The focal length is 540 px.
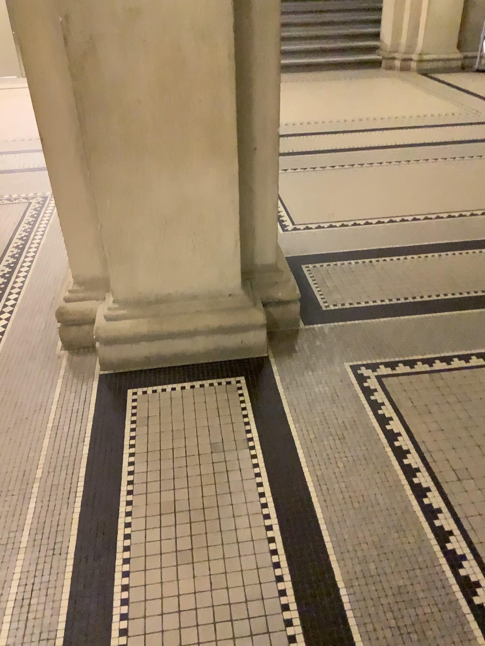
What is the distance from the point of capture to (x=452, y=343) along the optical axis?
237 cm

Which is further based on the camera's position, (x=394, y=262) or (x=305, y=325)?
(x=394, y=262)

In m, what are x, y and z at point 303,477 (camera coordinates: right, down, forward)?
(0.20, 0.53, 1.76)

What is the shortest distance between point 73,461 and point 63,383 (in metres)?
0.45

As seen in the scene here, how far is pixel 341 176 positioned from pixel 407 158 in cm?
77

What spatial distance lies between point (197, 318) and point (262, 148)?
0.73m

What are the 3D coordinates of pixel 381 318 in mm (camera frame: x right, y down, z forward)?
(667, 9, 2555)

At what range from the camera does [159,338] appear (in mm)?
2234

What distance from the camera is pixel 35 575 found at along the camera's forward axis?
150cm

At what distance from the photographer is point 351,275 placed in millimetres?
2939

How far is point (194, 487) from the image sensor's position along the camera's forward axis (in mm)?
1749

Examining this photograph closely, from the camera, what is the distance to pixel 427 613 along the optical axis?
1.39 meters

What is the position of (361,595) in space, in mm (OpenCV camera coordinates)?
(321, 749, 1435)

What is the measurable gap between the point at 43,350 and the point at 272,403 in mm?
1102

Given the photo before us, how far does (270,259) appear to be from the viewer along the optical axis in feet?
7.82

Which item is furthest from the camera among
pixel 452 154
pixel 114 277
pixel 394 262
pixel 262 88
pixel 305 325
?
pixel 452 154

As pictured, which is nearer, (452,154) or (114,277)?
(114,277)

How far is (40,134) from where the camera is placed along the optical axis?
2020mm

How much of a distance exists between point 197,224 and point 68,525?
44.9 inches

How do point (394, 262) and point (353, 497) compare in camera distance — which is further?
point (394, 262)

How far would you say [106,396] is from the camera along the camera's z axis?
214cm

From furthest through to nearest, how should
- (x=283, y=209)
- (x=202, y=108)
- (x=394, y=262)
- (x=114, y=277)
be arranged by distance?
(x=283, y=209), (x=394, y=262), (x=114, y=277), (x=202, y=108)

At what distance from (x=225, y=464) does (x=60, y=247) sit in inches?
82.9
